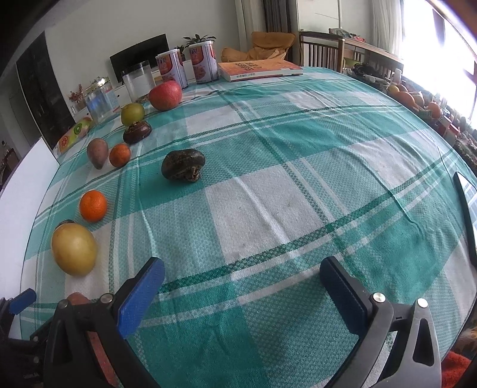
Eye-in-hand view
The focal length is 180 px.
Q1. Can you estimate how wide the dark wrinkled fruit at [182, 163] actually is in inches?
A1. 1 in

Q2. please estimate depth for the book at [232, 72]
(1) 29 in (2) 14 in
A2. 2

